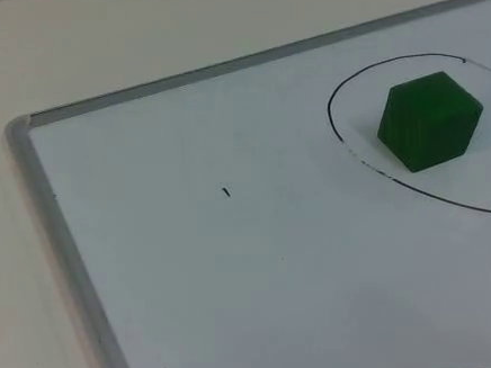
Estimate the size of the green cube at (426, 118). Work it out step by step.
Actual size: about 7.7 cm
Opposite edges: (395, 87), (462, 154)
Size in the image = sqrt((462 - 395)^2 + (154 - 87)^2) = 95 px
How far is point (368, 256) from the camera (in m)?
0.483
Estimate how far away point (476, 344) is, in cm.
43.5
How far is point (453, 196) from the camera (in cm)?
52.2
